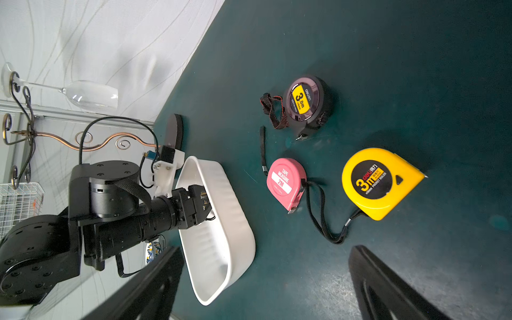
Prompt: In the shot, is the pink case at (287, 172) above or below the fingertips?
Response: Above.

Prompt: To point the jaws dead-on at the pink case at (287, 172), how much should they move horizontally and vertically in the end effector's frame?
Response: Right 3.6 centimetres, down 4.3 centimetres.

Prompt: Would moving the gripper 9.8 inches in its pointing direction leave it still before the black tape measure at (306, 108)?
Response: No.

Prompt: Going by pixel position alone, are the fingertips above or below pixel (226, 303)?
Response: Above.

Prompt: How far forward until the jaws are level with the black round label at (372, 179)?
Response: 7.8 centimetres.

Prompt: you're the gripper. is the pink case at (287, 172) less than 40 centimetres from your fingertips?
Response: Yes.

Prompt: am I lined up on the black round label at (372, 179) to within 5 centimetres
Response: No.

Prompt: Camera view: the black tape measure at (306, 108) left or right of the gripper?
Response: Right.

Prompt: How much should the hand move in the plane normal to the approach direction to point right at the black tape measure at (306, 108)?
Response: Right 5.4 centimetres, up 4.0 centimetres.

